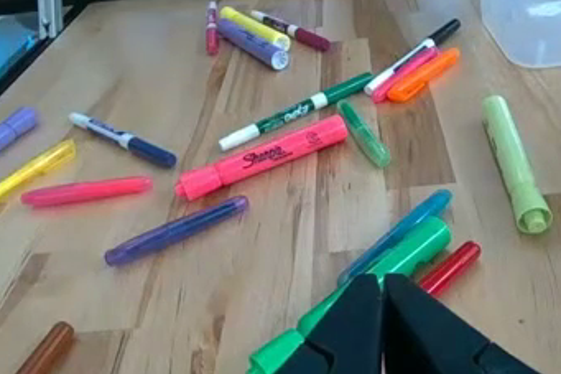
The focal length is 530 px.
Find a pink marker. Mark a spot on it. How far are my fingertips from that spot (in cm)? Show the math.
Where the fingertips would meet: at (386, 294), depth ≈ 10.9 cm
Pink marker: at (245, 163), depth ≈ 35.0 cm
Ahead = object depth - fingertip depth = 35.0 - 10.9 = 24.1 cm
Right of the fingertips ≈ -6.9 cm
Down from the fingertips ≈ -4.5 cm
Straight-line distance = √(ahead² + right² + down²) = √(24.1² + (-6.9)² + (-4.5)²) = 25.5 cm
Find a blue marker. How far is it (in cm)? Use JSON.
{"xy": [129, 142], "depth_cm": 39.8}
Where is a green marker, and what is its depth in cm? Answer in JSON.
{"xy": [351, 86], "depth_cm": 42.2}
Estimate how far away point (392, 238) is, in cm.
28.9
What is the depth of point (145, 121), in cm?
43.9
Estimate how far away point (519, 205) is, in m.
0.292
